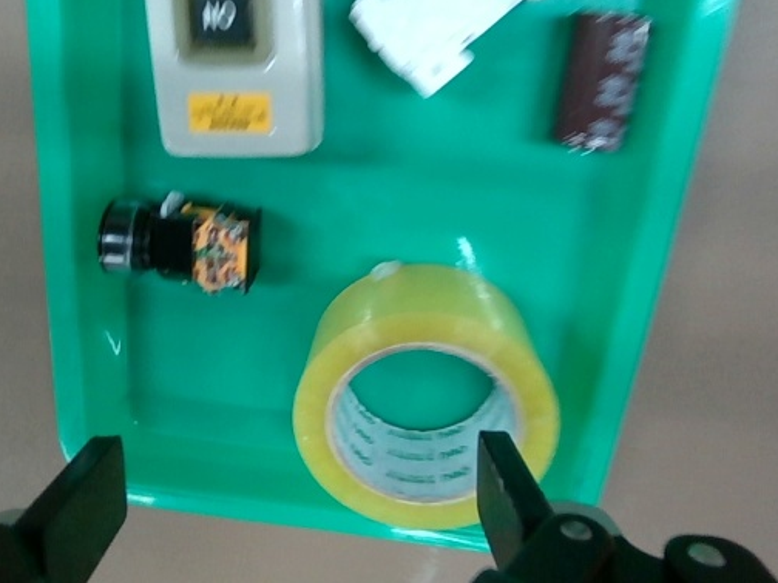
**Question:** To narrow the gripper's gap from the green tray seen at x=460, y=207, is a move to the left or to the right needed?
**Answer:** right

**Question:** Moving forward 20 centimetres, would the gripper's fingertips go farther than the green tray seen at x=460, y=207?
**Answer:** yes

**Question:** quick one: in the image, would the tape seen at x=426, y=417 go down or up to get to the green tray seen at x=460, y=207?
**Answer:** up

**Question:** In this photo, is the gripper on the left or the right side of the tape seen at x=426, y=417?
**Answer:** left

